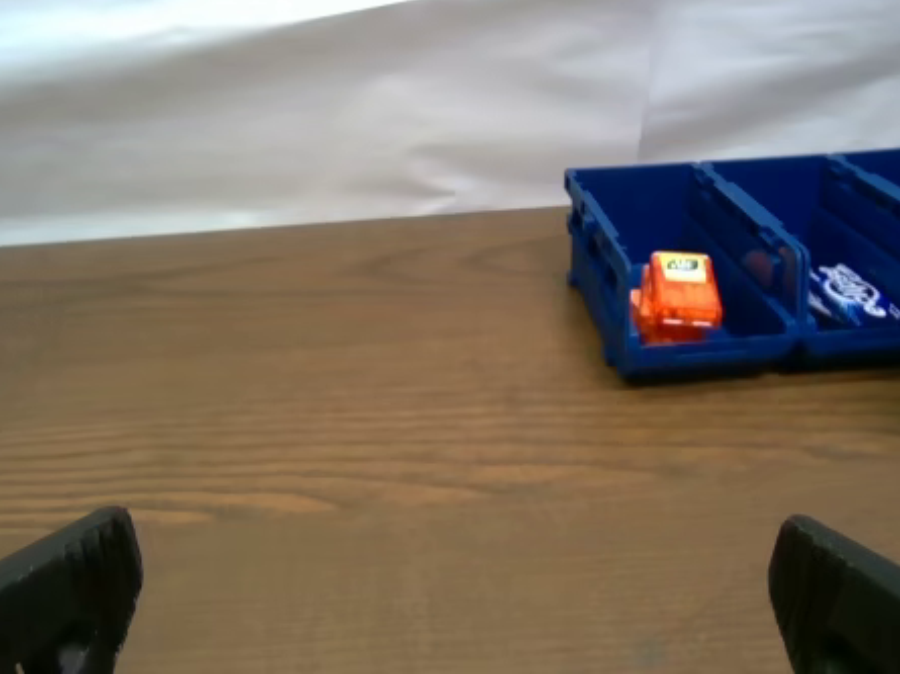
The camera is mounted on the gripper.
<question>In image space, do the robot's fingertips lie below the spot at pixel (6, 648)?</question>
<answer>no</answer>
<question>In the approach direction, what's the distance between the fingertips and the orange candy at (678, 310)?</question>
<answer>286mm</answer>
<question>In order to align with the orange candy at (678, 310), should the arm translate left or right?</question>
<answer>right</answer>
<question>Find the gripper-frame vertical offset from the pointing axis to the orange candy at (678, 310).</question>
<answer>99mm down</answer>
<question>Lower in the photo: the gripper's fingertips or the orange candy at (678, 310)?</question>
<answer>the gripper's fingertips</answer>
